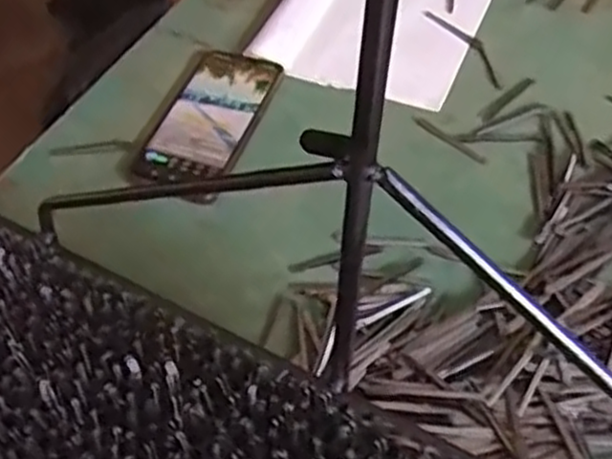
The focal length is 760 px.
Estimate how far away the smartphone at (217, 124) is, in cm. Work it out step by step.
Edges: (247, 56), (171, 182)
True size across the line of sight: about 11.9 cm
Size in the image = sqrt((247 - 171)^2 + (182 - 56)^2) = 147 px
Distance = focal length * true size / size in the image = 760 * 11.9 / 147 = 61.5 cm
